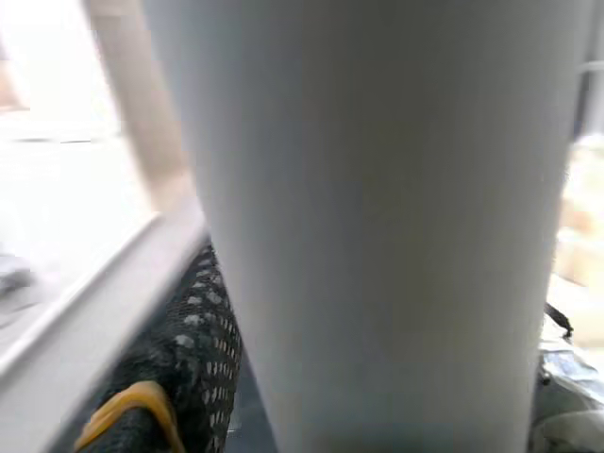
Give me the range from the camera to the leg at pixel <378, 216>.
The leg at pixel <378, 216> sits about 3.9 centimeters away.

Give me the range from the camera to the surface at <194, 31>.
The surface at <194, 31> sits about 3.8 centimeters away.

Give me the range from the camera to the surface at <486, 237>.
The surface at <486, 237> sits about 4.2 centimeters away.

